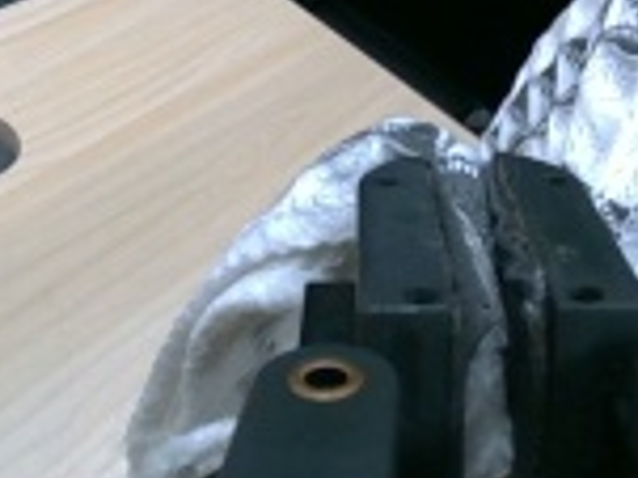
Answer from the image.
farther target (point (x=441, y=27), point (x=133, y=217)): Point (x=441, y=27).
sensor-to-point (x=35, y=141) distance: 516 mm.
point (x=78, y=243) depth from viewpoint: 481 mm.
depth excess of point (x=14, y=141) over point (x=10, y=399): 92 mm.
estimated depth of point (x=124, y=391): 437 mm.
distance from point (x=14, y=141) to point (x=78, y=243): 79 mm.
